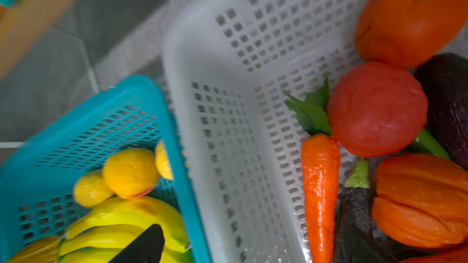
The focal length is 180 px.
Vector, fingertips to the purple eggplant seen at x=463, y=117, camera axes x right, y up, z backward, cm. Answer: (16.5, 6.0, -4.4)
Estimate the position of the carrot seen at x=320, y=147 with respect to the gripper's fingertips: three numbers x, y, z in cm, camera axes x right, y up, z backward. Answer: (6.8, 3.6, -7.5)
